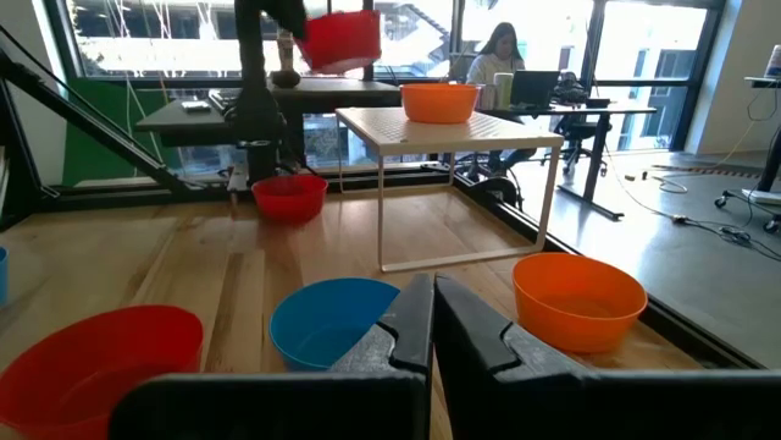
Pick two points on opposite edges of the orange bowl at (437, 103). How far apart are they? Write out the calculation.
Real size ≈ 9.8 cm
Edges: (403, 103), (475, 103)
Apparent size = 475 - 403 = 72 px
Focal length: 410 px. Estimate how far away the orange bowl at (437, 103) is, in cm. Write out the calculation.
Distance from the camera = focal length × real size / apparent size = 410 × 9.8 / 72 = 55.8 cm
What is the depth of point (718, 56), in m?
3.820
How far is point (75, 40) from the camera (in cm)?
277.2
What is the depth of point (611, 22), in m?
3.601
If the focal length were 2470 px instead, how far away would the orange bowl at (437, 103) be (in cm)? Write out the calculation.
Distance from the camera = focal length × real size / apparent size = 2470 × 9.8 / 72 = 336.2 cm
